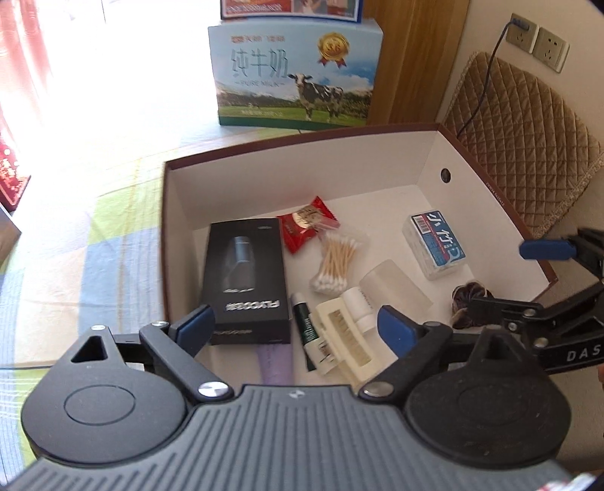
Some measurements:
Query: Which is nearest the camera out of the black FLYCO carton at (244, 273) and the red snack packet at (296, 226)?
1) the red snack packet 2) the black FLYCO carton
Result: 2) the black FLYCO carton
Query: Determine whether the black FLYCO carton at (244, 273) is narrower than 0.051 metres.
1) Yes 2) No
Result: 2) No
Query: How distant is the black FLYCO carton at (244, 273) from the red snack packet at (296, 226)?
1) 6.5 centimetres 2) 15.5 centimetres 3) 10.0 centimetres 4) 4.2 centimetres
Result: 3) 10.0 centimetres
